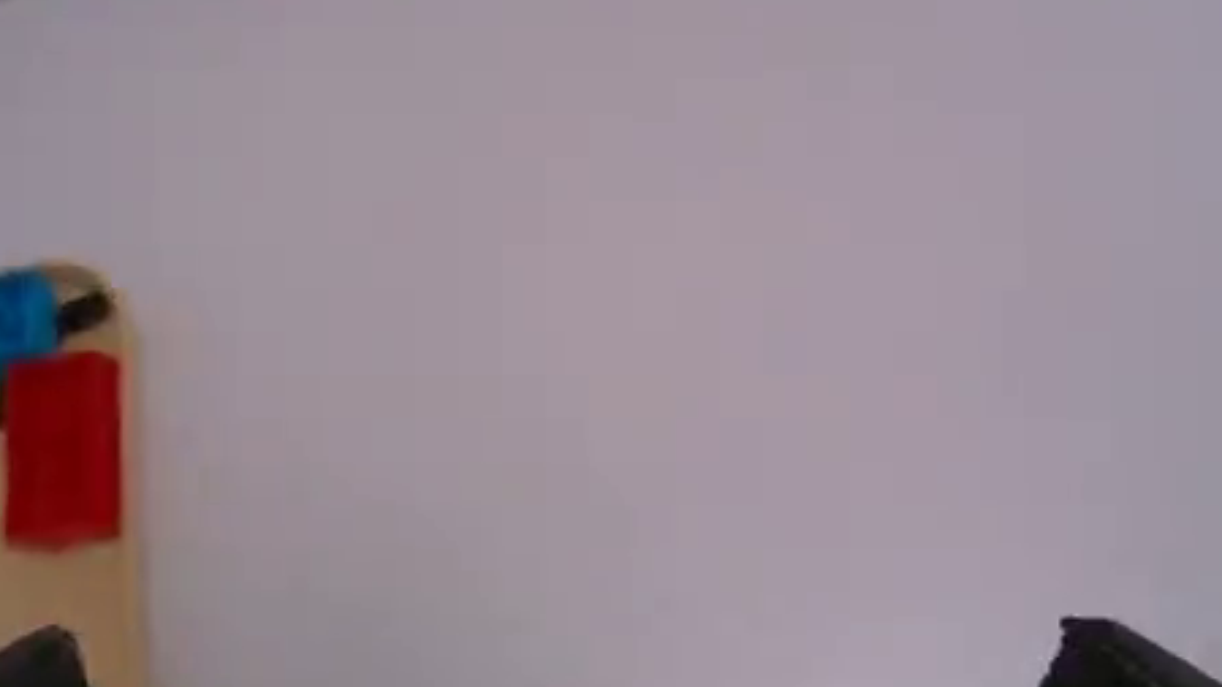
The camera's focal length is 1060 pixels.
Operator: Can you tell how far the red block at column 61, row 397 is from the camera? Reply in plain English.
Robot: The red block at column 61, row 397 has a depth from the camera of 0.366 m.
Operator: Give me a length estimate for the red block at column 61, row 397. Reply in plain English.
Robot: End to end, the red block at column 61, row 397 spans about 0.067 m.
